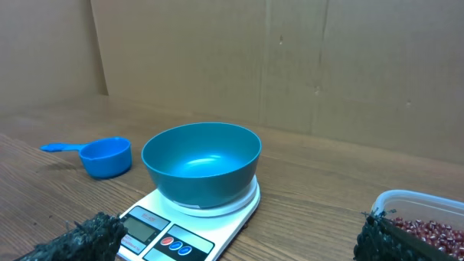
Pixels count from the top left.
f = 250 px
1. does the tool need to go right to center on the white scale at <176, 241>
(Y/N)
N
2. How far left/right must the TCP travel to sit in line with the small blue scoop at <111, 165>?
left: 0.239 metres
3. Looking at the wrist feed, should the fingers be moved up or down to point at the white scale at <176, 241>?
down
